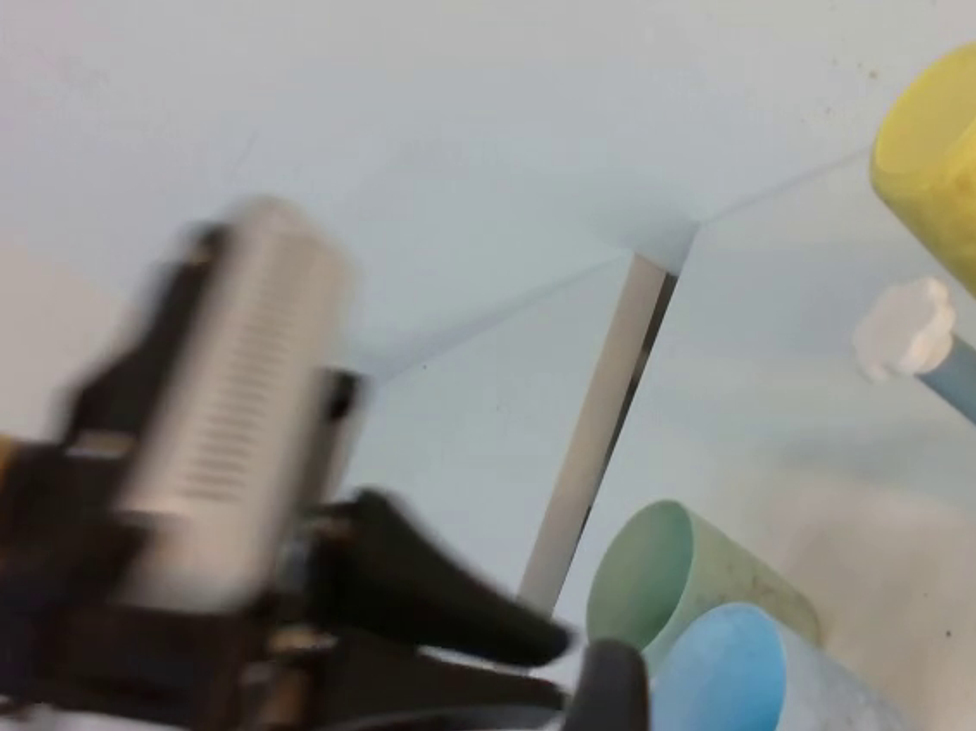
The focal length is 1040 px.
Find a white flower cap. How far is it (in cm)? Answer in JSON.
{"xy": [906, 330], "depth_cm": 26.9}
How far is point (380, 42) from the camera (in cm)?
58.9
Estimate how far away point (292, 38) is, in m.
0.606
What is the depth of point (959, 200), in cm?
30.9
